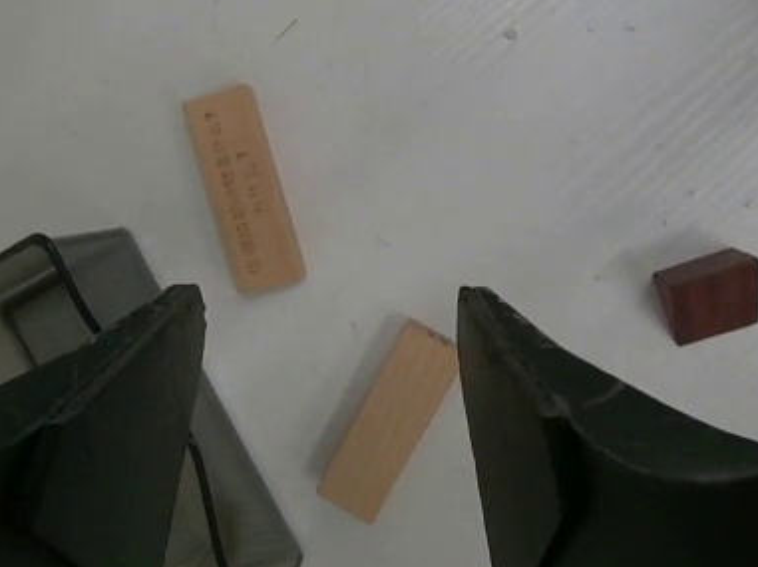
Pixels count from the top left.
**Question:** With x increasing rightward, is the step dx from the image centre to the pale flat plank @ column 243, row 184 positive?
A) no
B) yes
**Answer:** A

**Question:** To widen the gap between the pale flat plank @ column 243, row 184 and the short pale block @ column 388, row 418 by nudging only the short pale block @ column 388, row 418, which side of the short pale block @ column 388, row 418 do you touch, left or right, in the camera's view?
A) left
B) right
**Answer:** A

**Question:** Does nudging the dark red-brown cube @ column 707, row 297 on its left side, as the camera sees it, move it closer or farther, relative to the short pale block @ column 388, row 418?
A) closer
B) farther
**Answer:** B

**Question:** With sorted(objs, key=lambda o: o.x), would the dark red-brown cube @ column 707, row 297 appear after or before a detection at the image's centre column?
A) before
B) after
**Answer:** B

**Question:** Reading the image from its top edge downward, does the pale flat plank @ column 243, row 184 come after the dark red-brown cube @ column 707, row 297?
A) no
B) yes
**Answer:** A

